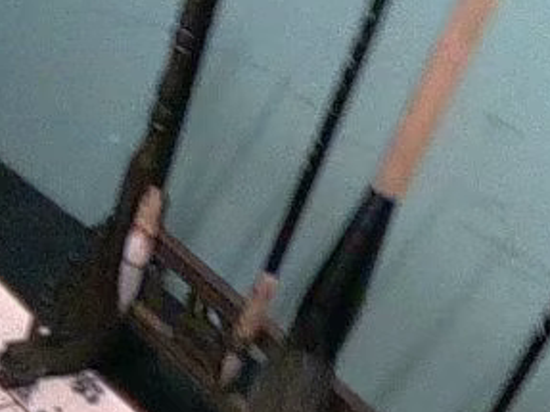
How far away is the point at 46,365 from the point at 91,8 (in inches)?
11.07

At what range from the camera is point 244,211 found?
1.708 ft

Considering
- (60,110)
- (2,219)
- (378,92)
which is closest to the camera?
(378,92)

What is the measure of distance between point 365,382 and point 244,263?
119 millimetres

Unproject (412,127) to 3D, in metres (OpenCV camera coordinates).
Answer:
(0.050, -0.028, 0.276)

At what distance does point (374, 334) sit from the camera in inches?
18.15

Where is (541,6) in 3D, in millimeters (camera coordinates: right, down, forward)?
(136, -102, 384)

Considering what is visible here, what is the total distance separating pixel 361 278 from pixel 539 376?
158 millimetres

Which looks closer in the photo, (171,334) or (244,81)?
(171,334)

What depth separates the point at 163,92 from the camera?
36.6 centimetres

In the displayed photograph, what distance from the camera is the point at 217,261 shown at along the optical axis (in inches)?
21.18

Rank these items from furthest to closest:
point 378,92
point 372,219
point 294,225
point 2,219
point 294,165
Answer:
point 2,219 → point 294,165 → point 378,92 → point 294,225 → point 372,219

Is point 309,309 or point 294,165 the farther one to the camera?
point 294,165

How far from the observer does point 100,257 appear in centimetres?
41.4

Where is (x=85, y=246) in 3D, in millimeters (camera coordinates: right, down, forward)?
(-99, 22, 413)

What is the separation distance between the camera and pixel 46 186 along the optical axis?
0.638m

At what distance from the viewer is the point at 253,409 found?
0.318 m

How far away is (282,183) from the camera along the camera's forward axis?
0.497 m

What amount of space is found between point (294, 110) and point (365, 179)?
0.226ft

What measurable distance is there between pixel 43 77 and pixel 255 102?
8.26 inches

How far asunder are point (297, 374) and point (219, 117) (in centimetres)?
26.1

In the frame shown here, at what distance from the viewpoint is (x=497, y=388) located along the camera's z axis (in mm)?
407
